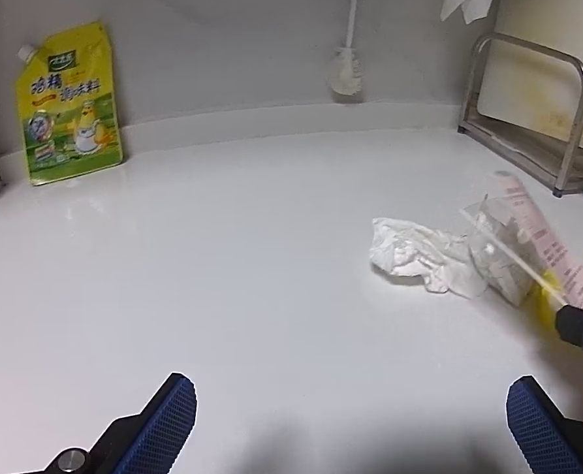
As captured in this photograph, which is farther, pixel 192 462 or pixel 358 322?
pixel 358 322

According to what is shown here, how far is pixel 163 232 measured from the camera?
0.329 metres

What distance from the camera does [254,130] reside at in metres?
0.505

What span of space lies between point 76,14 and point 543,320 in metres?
0.551

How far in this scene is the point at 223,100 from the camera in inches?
18.88

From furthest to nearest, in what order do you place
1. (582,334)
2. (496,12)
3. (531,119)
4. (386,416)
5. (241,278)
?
(496,12)
(531,119)
(241,278)
(386,416)
(582,334)

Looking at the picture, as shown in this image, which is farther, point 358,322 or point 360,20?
point 360,20

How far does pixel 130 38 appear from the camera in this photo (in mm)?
405

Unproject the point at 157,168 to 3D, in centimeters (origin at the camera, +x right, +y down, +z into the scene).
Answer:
(-15.5, -7.9, 43.8)

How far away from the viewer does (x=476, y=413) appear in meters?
0.181

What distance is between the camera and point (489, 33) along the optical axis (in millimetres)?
456

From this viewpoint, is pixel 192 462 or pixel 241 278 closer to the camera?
pixel 192 462

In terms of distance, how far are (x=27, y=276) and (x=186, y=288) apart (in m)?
0.149

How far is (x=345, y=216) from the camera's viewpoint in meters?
0.347

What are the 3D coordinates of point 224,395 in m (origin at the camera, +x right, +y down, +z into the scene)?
(-0.037, 0.082, 0.198)

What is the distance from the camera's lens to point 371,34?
0.474 metres

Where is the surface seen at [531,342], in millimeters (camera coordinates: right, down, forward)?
(155, 68, 220)

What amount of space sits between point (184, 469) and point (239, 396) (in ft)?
0.164

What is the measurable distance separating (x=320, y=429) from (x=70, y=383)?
0.147 m

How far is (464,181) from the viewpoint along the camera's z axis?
0.419 meters

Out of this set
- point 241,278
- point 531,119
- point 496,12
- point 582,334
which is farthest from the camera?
point 496,12

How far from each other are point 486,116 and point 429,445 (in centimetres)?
51.7

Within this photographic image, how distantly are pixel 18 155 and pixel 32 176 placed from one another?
0.042 metres
